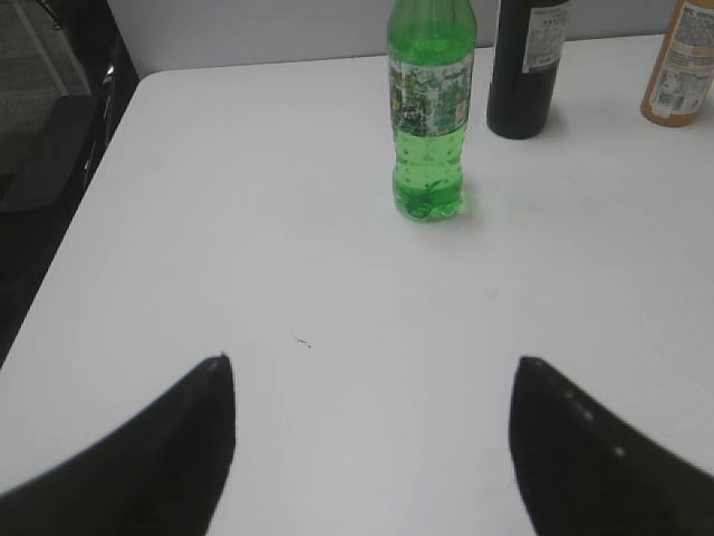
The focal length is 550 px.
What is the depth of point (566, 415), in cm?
9.2
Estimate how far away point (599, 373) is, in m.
0.378
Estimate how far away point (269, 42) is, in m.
0.664
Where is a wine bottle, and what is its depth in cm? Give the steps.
Position in the image: (531, 25)
Endpoints: (494, 64), (555, 71)
Apparent size = √((555 − 494)² + (71 − 64)²) = 61 px
Physical size ≈ 5.4 cm
Depth = focal length × physical size ÷ apparent size = 550 × 5.4 ÷ 61 = 48.7 cm
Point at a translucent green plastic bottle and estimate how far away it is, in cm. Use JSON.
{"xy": [432, 32], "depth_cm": 35.5}
